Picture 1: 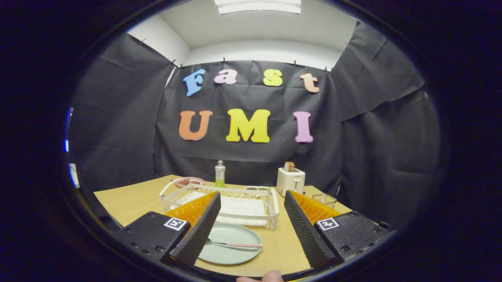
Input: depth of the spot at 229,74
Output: around 41.3 inches
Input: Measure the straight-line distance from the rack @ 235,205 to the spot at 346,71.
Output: around 59.0 inches
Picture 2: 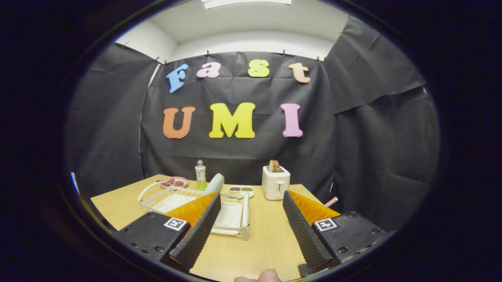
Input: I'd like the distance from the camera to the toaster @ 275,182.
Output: around 23.2 inches
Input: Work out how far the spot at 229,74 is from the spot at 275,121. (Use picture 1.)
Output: around 27.9 inches
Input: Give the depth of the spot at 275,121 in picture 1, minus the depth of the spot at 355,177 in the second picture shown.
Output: 15.5 inches
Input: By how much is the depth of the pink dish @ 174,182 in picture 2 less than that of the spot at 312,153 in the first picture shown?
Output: 12.8 inches
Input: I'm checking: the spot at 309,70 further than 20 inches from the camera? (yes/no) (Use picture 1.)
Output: yes
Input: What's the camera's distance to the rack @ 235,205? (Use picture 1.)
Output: around 19.4 inches
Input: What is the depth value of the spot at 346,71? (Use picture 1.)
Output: around 29.3 inches
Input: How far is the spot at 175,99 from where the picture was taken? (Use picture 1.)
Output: around 38.1 inches
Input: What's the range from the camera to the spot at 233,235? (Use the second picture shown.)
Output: around 11.7 inches
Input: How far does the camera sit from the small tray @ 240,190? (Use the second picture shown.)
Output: around 27.9 inches
